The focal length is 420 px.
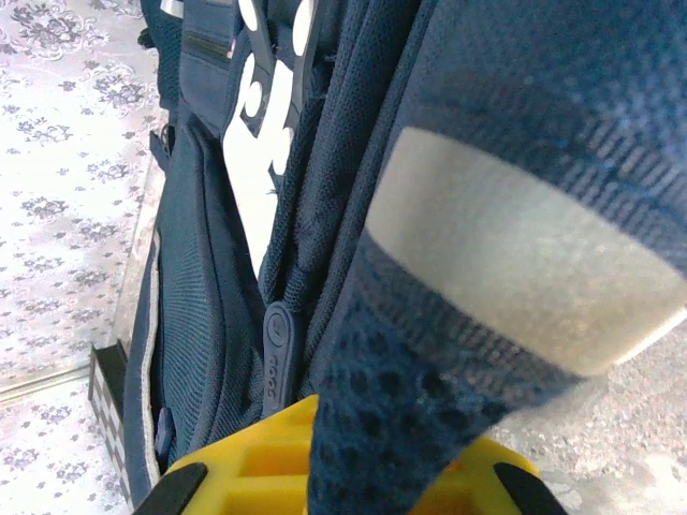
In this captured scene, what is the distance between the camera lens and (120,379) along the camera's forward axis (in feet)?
2.249

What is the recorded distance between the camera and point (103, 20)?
381 mm

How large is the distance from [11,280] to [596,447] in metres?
0.703

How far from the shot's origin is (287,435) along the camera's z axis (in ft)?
0.240

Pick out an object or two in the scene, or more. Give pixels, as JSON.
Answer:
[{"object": "strap", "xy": [462, 322]}]

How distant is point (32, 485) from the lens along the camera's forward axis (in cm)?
73.2

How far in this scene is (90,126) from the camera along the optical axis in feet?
1.501

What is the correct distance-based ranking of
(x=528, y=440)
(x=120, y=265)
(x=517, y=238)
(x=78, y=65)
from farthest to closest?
(x=120, y=265)
(x=78, y=65)
(x=528, y=440)
(x=517, y=238)

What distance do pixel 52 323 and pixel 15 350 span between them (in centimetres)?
8.4

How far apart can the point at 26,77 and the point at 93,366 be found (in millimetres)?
509

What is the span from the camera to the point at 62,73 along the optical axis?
39.9 centimetres

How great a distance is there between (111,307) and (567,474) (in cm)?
77.4

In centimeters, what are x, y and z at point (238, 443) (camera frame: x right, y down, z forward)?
(-1.8, 3.1, 7.0)

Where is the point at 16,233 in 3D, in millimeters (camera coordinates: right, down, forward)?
(-414, -30, 522)

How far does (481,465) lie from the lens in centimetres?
6.2

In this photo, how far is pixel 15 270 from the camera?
571mm

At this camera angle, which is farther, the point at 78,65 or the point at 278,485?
the point at 78,65

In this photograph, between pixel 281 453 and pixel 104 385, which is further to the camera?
pixel 104 385
